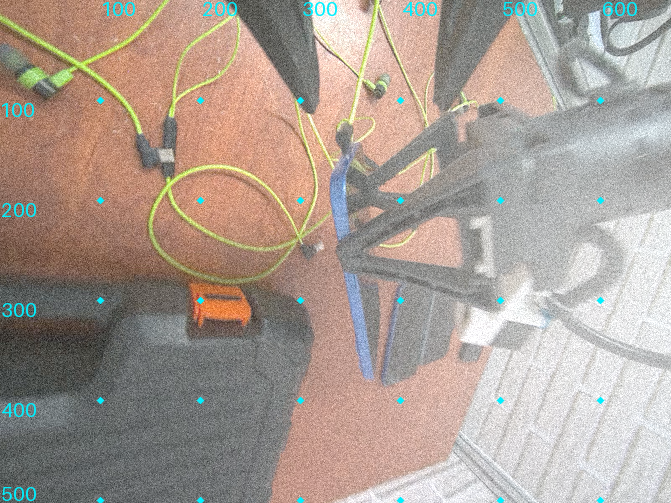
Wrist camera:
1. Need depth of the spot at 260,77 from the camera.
23.0 cm
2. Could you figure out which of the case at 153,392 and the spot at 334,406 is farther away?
the spot at 334,406
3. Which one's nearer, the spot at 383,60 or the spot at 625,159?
the spot at 625,159
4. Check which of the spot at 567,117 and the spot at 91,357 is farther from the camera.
the spot at 91,357
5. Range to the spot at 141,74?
20.1 cm
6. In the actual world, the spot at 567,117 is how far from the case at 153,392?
24.7 cm
